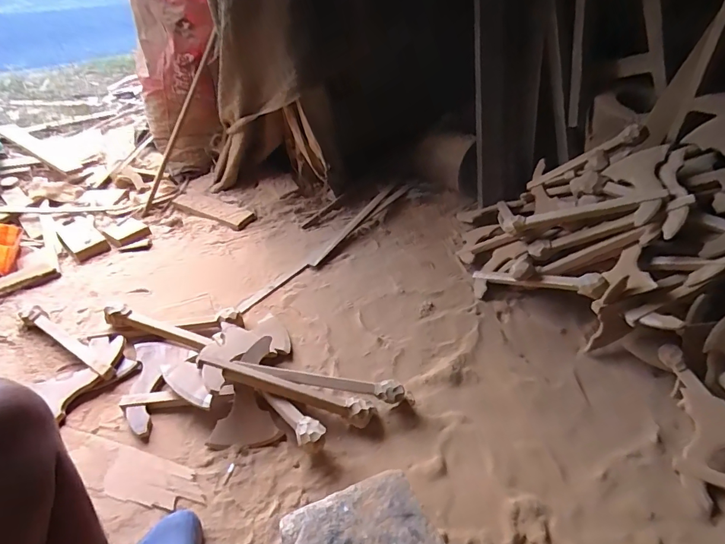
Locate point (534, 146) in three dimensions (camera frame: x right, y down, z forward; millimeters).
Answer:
(615, -446, 1484)

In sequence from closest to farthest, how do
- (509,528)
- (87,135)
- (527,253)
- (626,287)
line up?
(509,528), (626,287), (527,253), (87,135)

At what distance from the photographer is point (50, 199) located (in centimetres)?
151.3

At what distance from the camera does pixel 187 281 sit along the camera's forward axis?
1242mm

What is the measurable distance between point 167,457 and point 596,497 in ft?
2.781

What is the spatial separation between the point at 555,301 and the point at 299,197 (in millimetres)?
947

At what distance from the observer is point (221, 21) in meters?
1.147

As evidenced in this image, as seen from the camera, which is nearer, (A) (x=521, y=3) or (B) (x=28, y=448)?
(B) (x=28, y=448)

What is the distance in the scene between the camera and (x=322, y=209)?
1.540 m

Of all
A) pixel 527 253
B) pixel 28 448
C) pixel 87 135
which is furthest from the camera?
pixel 87 135

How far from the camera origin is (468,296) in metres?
1.209

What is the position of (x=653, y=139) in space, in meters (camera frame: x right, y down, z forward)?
(0.786, -0.358, 1.123)

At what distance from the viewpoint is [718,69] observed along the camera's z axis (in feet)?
3.250

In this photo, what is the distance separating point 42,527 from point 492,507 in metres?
0.705

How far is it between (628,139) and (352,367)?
93.4cm

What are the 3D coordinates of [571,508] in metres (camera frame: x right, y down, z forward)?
(0.394, 0.447, 0.786)

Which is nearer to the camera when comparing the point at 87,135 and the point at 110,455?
the point at 110,455

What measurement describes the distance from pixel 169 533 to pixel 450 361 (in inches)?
26.83

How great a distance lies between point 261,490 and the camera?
796 millimetres

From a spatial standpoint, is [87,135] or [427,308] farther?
[87,135]

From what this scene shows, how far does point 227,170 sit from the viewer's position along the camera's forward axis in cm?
157.3

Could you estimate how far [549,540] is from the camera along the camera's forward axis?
74.8 centimetres

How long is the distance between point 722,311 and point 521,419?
0.511m
